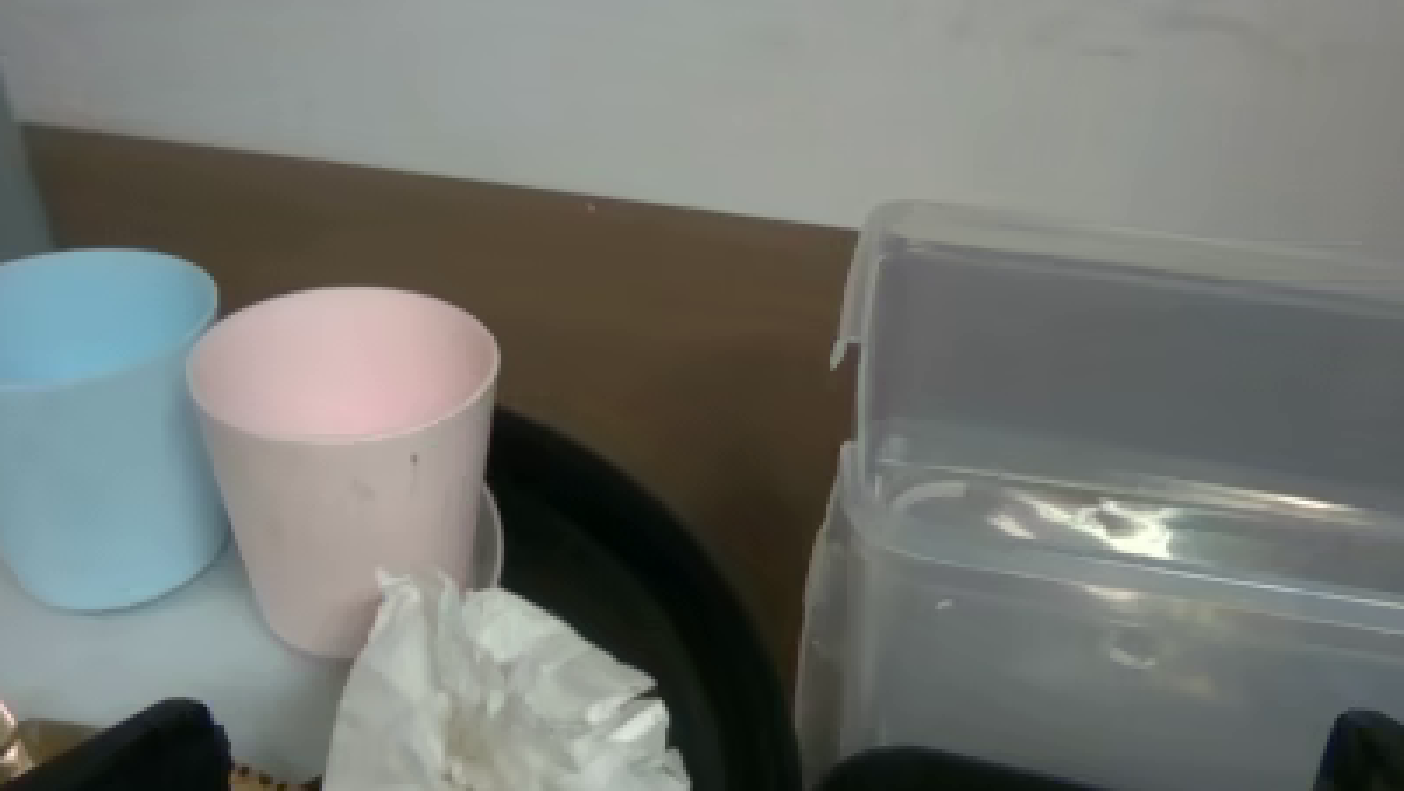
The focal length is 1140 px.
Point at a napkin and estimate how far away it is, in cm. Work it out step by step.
Position in the image: (505, 775)
Opposite edges: (336, 719), (685, 772)
Size in pixels = √((685 - 336)² + (772 - 719)²) = 353 px
True size ≈ 7.1 cm
Distance = focal length · true size / size in pixels = 1140 · 7.1 / 353 = 22.9 cm
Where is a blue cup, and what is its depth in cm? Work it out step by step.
Position in the image: (40, 351)
Opposite edges: (49, 255), (65, 608)
Size in pixels = √((65 - 49)² + (608 - 255)²) = 353 px
True size ≈ 10.2 cm
Distance = focal length · true size / size in pixels = 1140 · 10.2 / 353 = 32.9 cm
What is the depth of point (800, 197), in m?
0.627
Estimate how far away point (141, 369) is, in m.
0.288
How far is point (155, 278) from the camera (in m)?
0.330
